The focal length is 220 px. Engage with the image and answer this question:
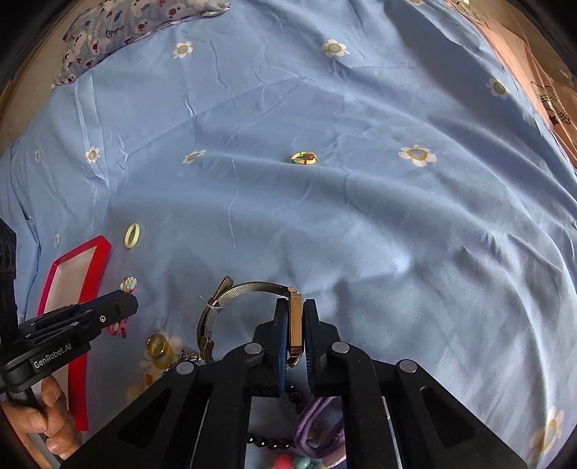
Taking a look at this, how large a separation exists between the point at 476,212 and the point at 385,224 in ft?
0.29

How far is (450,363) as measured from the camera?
91 millimetres

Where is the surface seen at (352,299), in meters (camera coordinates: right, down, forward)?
(0.039, 0.034, 0.139)

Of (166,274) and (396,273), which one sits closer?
(396,273)

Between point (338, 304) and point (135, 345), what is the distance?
188 mm

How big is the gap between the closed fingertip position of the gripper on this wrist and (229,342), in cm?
5.7

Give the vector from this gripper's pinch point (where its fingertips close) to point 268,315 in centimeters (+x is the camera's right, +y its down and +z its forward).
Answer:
(-1.8, 1.0, 1.9)

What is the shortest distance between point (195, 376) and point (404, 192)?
186 millimetres

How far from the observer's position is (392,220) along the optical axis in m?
0.16

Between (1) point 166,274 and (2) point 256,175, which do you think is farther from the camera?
(2) point 256,175

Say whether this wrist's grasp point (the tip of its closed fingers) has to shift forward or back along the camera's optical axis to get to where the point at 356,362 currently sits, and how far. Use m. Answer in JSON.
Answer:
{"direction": "back", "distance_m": 0.059}

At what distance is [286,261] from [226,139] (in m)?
0.26

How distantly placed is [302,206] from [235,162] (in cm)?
12.8

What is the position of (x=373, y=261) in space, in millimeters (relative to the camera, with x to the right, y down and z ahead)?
(57, 10, 151)

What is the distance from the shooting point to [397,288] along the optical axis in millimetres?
135

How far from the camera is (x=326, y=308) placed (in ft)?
0.46

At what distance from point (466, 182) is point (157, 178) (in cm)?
44.2

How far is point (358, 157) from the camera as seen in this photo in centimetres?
22.7

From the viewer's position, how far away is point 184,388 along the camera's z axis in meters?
0.06

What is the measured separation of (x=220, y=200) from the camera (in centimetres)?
22.5

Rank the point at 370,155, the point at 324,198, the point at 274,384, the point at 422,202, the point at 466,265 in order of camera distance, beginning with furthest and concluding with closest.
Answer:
the point at 370,155 → the point at 324,198 → the point at 422,202 → the point at 466,265 → the point at 274,384

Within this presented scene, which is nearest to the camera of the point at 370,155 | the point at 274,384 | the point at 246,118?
the point at 274,384

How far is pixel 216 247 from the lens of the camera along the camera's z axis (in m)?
0.20

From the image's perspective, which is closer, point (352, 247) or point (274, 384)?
point (274, 384)

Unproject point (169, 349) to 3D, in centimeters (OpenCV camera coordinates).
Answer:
(-10.2, 8.5, 15.0)

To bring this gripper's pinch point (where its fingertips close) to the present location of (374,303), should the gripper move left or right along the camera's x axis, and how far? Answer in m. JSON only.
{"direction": "right", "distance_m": 0.051}

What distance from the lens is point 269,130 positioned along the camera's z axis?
0.993ft
